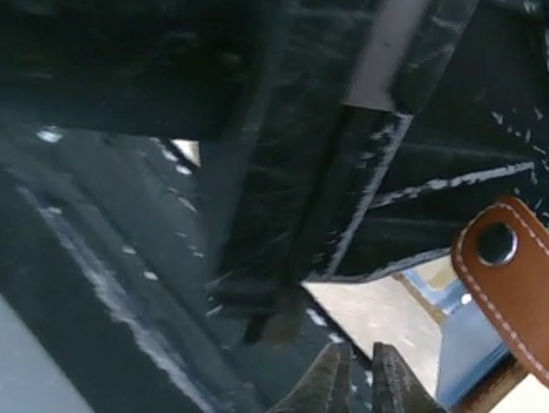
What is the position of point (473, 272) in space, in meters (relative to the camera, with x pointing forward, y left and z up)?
(0.135, -0.043, -0.014)

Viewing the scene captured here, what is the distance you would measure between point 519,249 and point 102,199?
198 mm

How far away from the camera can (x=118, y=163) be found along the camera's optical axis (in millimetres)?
280

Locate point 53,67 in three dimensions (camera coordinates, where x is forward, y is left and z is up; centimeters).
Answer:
(8.4, 2.6, 1.6)

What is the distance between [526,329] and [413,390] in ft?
0.105

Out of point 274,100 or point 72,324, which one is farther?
point 72,324

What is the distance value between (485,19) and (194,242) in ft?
0.597

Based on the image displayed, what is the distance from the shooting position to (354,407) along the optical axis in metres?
0.235

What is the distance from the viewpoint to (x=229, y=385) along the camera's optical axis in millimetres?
259

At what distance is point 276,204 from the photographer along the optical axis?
0.302 feet

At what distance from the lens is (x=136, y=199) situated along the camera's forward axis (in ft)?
0.908

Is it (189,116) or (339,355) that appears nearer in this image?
(189,116)

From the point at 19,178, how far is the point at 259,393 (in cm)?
14.3

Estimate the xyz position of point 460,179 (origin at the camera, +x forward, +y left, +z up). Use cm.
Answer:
(12.7, -3.7, 0.5)

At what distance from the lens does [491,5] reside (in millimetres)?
95

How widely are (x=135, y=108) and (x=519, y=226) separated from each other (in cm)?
8.0

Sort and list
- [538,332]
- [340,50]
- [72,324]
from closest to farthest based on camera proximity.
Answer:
[340,50] → [538,332] → [72,324]

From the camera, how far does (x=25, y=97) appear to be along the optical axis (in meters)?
0.088

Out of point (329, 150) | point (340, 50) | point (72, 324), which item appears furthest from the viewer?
point (72, 324)

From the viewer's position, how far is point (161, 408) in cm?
27.1

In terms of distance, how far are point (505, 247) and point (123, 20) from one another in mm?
87

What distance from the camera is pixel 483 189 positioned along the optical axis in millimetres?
136

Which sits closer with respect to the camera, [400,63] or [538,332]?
[400,63]
